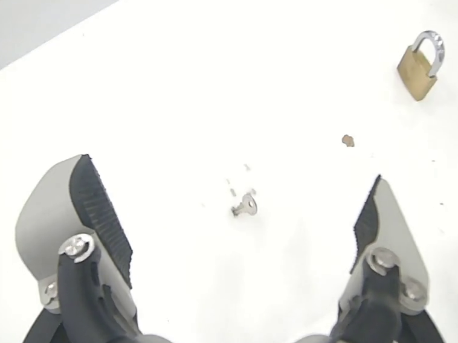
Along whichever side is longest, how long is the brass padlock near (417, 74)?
Approximately 5.8 cm.
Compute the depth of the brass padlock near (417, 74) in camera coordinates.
It's roughly 26.9 cm from the lens.
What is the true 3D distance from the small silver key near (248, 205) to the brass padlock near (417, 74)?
I'd say 20.3 cm.
